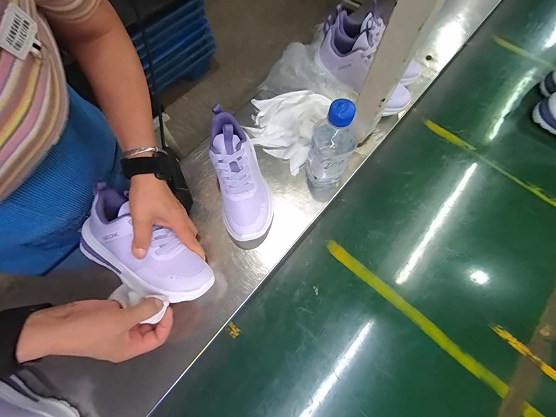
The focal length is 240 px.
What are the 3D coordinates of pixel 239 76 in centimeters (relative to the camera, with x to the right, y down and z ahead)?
(-23.3, -80.3, 148.2)

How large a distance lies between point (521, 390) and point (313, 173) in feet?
1.437

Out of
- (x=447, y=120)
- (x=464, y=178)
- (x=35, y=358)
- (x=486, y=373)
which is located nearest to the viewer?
(x=35, y=358)

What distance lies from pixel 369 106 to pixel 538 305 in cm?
41.7

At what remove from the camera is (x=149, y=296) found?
300 mm

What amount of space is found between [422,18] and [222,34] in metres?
1.787

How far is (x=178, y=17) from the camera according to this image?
1197 millimetres

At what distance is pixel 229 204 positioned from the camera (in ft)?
1.208

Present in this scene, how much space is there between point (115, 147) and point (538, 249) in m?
0.759

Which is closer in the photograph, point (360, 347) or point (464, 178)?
point (360, 347)

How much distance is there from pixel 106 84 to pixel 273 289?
14.30 inches

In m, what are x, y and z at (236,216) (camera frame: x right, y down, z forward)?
(-0.063, 0.012, 0.366)

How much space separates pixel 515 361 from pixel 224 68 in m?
1.718

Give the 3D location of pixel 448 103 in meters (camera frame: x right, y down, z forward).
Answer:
(0.388, -0.239, 0.553)

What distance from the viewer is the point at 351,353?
1.203 ft

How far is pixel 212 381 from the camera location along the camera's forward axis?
354mm

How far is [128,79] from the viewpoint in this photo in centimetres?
30.1

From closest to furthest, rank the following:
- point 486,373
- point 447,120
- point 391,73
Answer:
point 391,73 < point 486,373 < point 447,120

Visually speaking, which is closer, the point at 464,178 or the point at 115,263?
the point at 115,263

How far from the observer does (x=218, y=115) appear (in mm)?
386

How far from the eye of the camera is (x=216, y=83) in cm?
144.3

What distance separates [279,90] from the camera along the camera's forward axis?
0.497 metres

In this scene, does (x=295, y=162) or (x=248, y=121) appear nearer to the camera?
(x=295, y=162)
